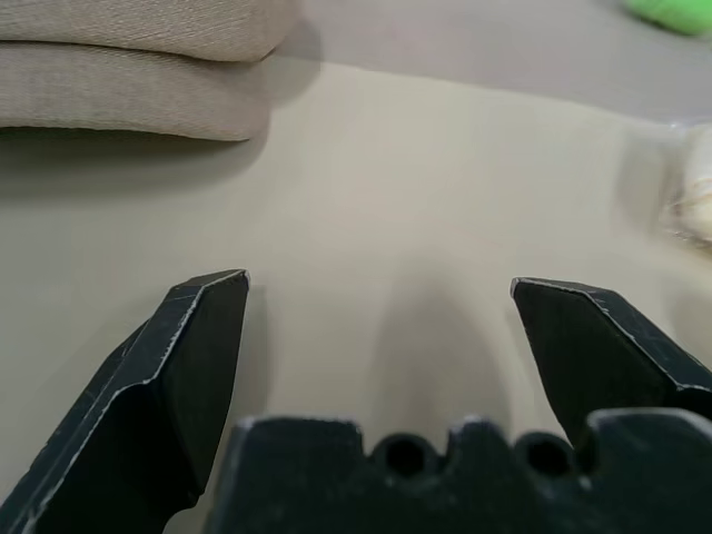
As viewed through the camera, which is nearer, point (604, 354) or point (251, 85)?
point (604, 354)

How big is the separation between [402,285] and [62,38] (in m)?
0.105

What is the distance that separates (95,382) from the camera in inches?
2.36

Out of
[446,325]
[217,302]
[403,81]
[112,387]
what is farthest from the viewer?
[403,81]

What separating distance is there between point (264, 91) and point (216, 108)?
0.036 meters

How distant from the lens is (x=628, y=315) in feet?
0.233

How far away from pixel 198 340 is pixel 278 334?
1.51 inches

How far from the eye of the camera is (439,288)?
0.397 ft

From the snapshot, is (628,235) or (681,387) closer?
(681,387)

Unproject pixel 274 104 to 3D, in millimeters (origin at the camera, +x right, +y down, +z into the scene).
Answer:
(-28, -60, 163)

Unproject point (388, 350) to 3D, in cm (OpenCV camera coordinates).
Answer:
(1.0, 2.2, 10.9)

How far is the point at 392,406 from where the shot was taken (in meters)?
0.101

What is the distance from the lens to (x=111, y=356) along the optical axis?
0.064 metres

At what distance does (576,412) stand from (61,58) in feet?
0.454

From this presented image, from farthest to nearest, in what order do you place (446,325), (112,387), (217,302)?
(446,325) > (217,302) > (112,387)

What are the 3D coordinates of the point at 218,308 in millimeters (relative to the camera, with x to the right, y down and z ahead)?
(-24, 8, 80)

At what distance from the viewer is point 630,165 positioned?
0.175 metres

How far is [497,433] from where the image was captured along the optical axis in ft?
0.197

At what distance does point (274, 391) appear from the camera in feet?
0.325

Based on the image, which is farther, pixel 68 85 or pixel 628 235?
pixel 628 235

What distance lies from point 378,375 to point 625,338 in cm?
5.5

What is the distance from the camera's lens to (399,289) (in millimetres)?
119
